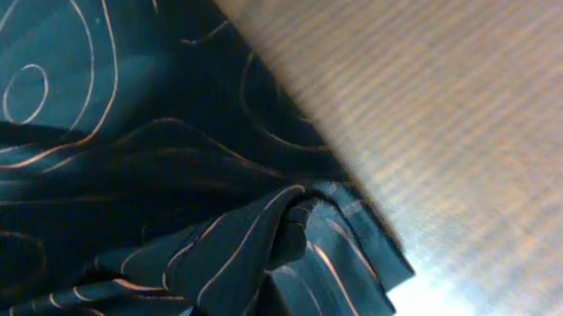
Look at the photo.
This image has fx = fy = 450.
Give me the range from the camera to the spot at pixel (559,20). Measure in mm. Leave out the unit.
174
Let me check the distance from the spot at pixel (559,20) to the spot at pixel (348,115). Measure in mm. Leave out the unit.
84
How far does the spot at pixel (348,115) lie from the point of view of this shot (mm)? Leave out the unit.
178
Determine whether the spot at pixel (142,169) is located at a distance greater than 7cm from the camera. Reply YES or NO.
YES
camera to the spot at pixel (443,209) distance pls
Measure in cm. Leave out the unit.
18.7
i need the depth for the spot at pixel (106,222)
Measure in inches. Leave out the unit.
7.0
